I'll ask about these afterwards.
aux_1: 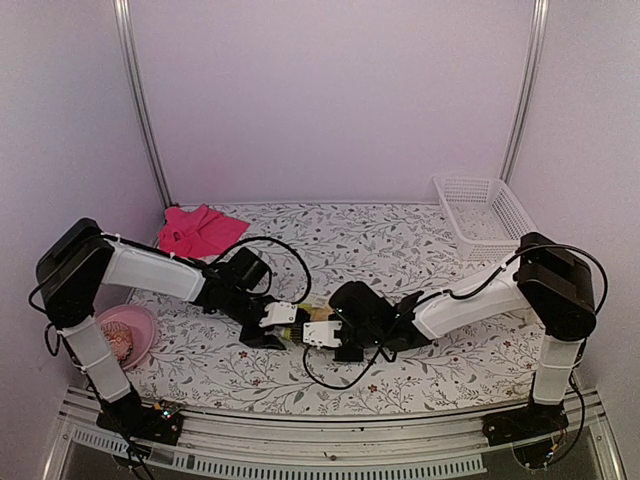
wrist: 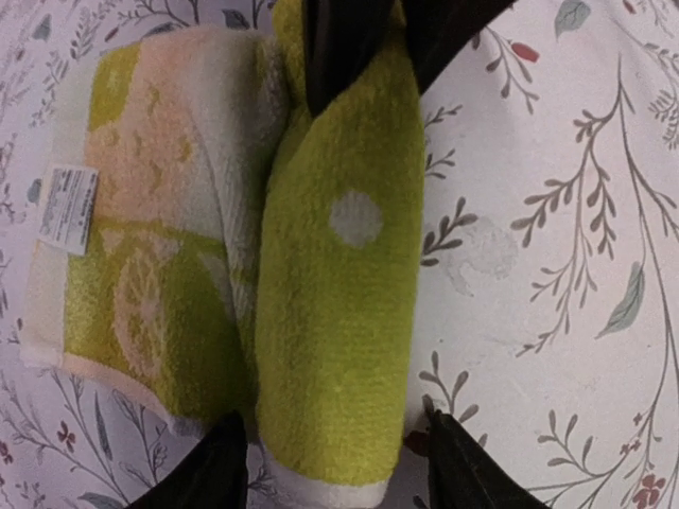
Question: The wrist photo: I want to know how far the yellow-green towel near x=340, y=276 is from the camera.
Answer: Approx. 2.4 inches.

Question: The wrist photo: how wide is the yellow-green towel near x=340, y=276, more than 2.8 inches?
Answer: No.

